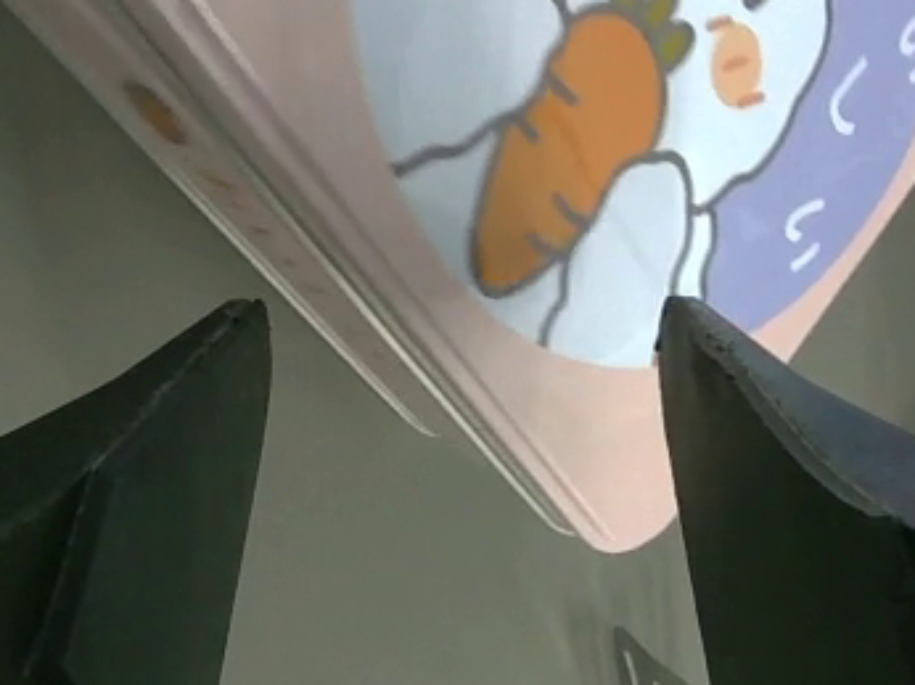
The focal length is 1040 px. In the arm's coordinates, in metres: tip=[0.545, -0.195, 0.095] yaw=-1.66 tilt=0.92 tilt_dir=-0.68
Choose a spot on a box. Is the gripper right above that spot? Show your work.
Box: pixel (654, 33)
Spot straight below the gripper: (444, 318)
Error right in the picture ≈ 0.037 m
Error up in the picture ≈ 0.042 m
Picture right, in the arm's axes = (cos(yaw), sin(yaw)) = (cos(-1.66), sin(-1.66)) = (-0.089, -0.996)
Picture up, in the arm's axes = (-sin(yaw), cos(yaw)) = (0.996, -0.089)
Move = error right · picture right + error up · picture up = 0.037 · (-0.089, -0.996) + 0.042 · (0.996, -0.089) = (0.039, -0.041) m
Goal = tip + move = (0.545, -0.195) + (0.039, -0.041) = (0.584, -0.236) m
Distance to move = √(0.039² + (-0.041)²) = 0.057 m
Lined up (within 0.02 m)? 0.057 ≥ 0.02, so no
